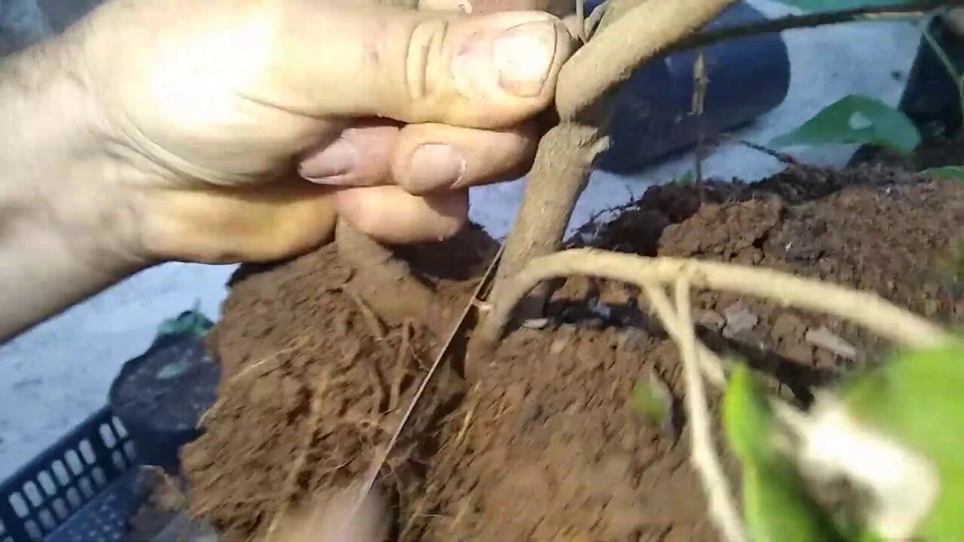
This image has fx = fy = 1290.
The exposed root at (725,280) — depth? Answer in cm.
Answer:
roughly 26.7 centimeters
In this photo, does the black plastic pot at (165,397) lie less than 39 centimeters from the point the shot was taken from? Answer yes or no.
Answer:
no
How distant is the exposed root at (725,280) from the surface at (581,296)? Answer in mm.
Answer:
roughly 95 millimeters
